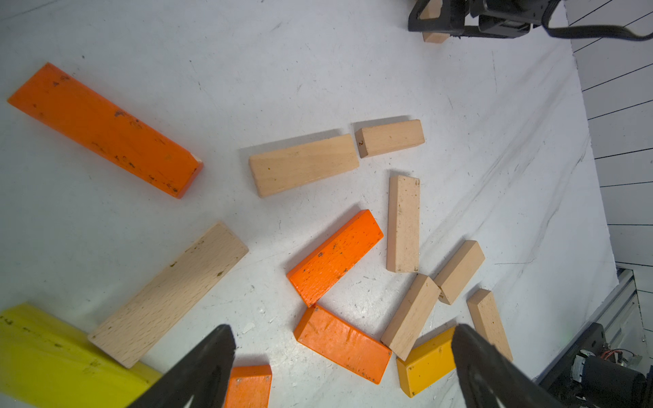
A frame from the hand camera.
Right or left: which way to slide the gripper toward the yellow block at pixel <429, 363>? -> right
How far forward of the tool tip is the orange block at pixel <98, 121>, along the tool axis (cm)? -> 7.8 cm
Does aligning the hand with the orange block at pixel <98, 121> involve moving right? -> no
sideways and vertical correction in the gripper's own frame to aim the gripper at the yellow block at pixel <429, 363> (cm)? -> right by 9.2 cm and down by 14.4 cm
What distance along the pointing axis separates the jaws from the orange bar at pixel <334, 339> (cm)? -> 5.8 cm
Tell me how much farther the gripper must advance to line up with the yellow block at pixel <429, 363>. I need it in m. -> 0.073 m
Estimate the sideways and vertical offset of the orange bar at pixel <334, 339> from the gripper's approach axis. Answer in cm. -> left by 0.1 cm and down by 8.8 cm
